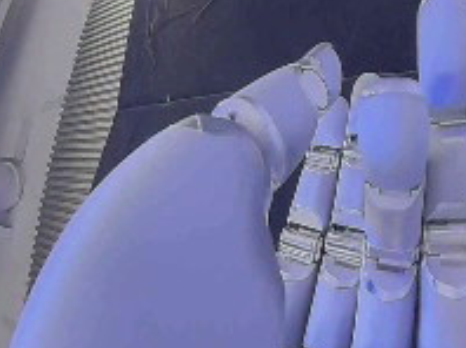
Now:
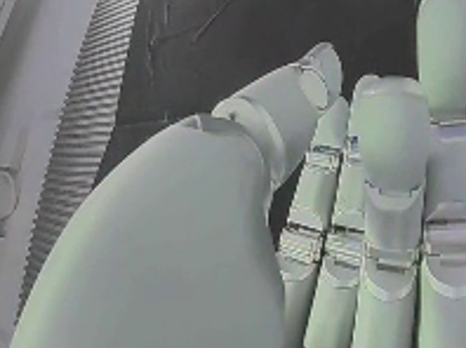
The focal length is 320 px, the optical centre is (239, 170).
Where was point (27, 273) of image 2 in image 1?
[34, 262]
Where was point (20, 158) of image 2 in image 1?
[23, 148]
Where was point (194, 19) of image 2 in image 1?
[193, 1]
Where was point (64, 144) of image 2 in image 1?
[67, 131]
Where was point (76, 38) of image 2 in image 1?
[76, 27]
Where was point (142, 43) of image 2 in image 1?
[142, 27]
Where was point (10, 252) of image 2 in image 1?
[17, 242]
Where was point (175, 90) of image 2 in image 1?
[176, 72]
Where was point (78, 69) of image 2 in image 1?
[79, 57]
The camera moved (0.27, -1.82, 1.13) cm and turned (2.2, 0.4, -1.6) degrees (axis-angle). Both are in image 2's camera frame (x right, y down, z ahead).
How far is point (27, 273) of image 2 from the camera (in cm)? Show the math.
Match in image 1: (34, 262)
Lens distortion: too large to triangulate
Estimated depth: about 122.6 cm
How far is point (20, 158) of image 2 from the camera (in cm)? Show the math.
Match in image 1: (23, 148)
Lens distortion: too large to triangulate
Estimated depth: about 146.8 cm
